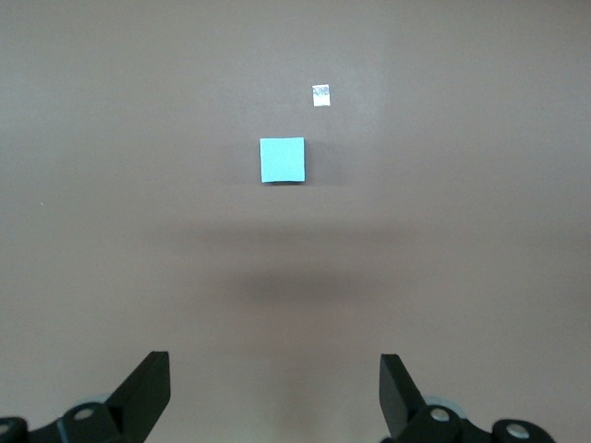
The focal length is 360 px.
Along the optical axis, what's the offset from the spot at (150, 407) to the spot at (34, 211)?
Roughly 17.8 inches.
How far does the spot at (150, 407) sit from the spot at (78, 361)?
Roughly 25.0 inches.
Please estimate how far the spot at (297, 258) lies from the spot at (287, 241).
Roughly 1.3 inches.
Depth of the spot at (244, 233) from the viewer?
Roughly 22.8 inches.
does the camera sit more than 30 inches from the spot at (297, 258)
No.
